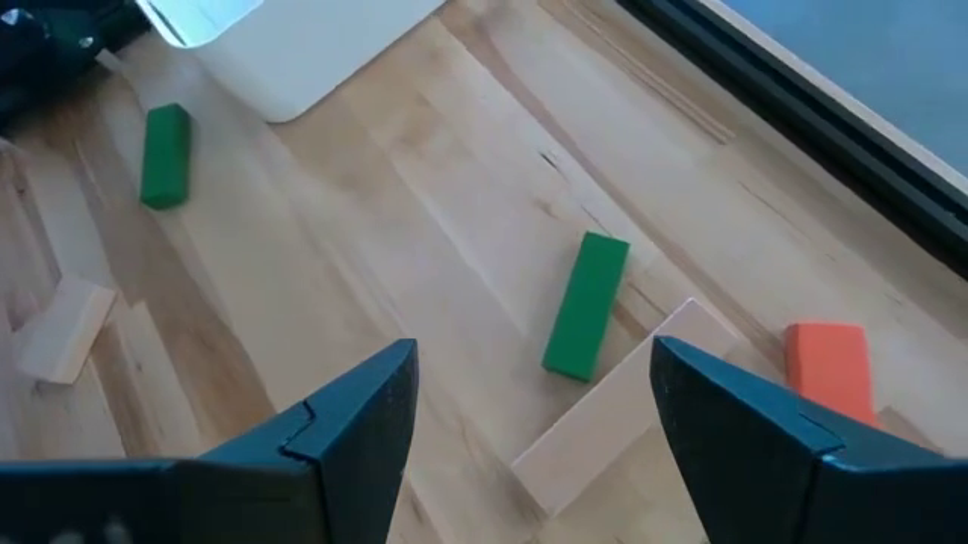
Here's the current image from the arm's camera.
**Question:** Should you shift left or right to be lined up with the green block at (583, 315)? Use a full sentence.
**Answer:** With the gripper as reference, the green block at (583, 315) sits to the right.

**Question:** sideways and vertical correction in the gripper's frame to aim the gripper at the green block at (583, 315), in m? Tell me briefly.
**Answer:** You'd move 0.034 m right and 0.051 m down.

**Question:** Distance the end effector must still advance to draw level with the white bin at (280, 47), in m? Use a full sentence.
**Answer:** The gripper's remaining advance to be level with the white bin is 0.221 m.

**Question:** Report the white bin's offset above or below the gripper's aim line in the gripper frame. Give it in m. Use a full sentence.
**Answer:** In the gripper frame, the vertical correction needed to align with the white bin is 0.080 m up.

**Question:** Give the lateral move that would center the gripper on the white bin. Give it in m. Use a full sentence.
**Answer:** The left-right offset of the white bin with respect to the end effector is 0.138 m left.

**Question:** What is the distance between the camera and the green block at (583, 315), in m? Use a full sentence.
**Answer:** The green block at (583, 315) appears at a camera distance of 0.247 m.

